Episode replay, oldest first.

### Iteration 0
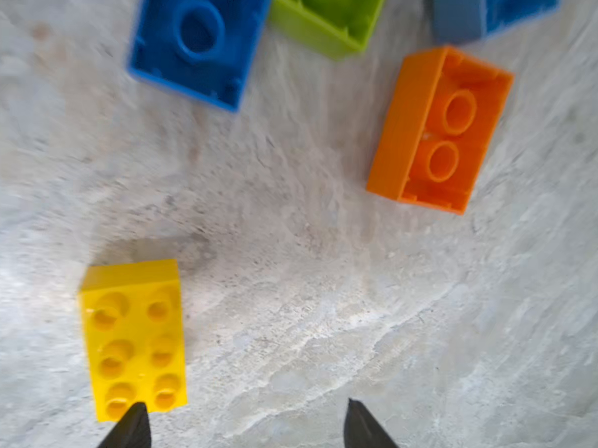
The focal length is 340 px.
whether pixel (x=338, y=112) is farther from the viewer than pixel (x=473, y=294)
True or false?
False.

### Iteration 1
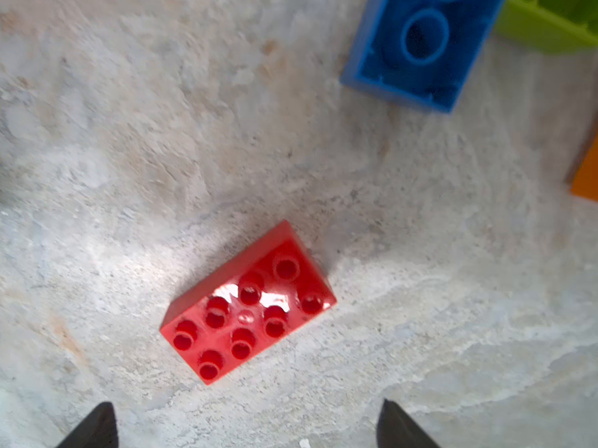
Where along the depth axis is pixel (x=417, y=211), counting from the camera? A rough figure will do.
Approximately 14 centimeters.
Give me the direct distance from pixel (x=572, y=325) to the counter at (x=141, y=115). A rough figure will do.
20 centimeters
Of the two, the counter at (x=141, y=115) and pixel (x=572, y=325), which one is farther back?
Pixel (x=572, y=325) lies farther out.

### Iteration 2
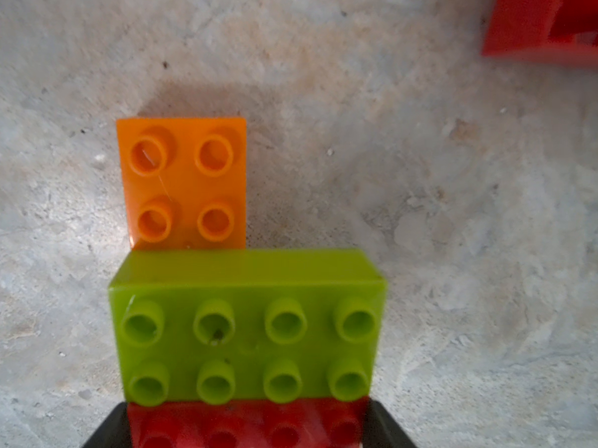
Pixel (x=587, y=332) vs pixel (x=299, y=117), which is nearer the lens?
Pixel (x=299, y=117) is the nearer one.

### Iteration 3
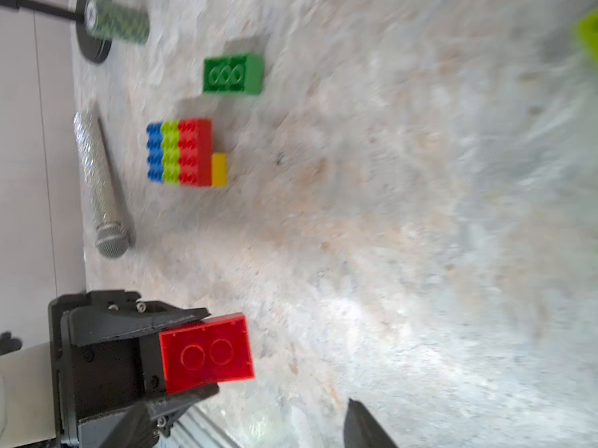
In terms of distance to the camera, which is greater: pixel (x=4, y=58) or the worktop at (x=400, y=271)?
Pixel (x=4, y=58) is the more distant one.
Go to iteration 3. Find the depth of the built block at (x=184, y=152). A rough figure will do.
The depth is 34 centimeters.
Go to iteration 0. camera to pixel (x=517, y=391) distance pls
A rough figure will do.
I'd say 23 centimeters.
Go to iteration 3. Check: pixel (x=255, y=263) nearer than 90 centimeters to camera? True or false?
True.
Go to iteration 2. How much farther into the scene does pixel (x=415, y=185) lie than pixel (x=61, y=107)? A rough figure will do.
Roughly 3 centimeters.
